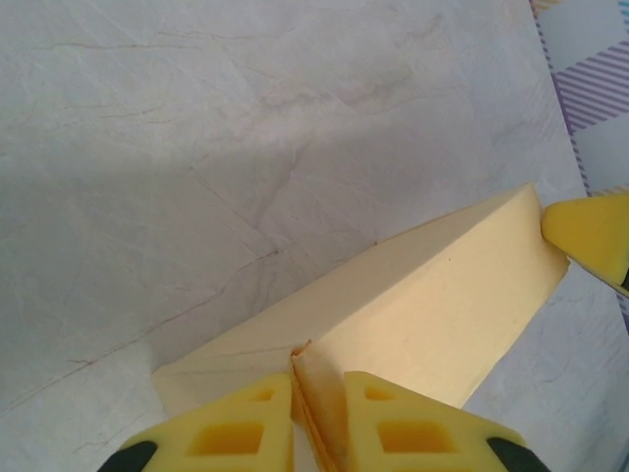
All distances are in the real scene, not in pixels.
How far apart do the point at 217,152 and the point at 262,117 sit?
0.037 m

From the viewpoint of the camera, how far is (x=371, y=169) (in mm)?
271

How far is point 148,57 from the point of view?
0.626 feet

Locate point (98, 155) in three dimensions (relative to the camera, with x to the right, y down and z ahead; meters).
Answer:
(-0.088, -0.033, 0.168)

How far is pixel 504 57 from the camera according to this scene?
445 mm

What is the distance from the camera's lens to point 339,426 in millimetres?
89

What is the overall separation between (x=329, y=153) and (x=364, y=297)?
0.499ft

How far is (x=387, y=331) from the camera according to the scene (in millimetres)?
106

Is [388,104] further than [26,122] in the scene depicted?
Yes

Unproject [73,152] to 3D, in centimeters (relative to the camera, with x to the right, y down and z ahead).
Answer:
(-9.5, -3.3, 16.3)

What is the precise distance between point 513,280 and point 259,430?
0.116 meters

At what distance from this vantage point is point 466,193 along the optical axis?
33.9 centimetres

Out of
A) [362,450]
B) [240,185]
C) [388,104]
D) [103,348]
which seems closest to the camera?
[362,450]

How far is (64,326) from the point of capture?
14.9cm

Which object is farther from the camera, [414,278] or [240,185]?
[240,185]

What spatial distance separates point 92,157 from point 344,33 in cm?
19.3

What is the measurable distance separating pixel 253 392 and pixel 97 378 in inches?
3.97

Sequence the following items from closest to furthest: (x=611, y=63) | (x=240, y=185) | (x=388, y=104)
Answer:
(x=240, y=185)
(x=388, y=104)
(x=611, y=63)

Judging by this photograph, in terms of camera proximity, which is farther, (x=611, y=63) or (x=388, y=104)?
(x=611, y=63)

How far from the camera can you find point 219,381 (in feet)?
0.386

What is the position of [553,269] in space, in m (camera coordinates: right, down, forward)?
(0.099, 0.014, 0.170)

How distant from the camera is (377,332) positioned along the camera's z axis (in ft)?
0.342

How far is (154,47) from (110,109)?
41 millimetres
